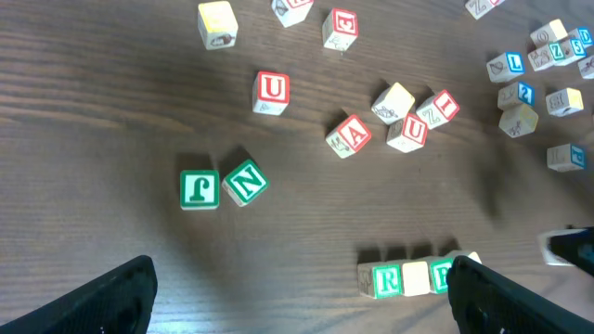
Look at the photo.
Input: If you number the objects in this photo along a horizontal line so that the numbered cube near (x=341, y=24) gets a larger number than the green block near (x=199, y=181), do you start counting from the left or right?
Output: left
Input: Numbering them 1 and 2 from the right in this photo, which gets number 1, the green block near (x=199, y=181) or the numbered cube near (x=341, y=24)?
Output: the numbered cube
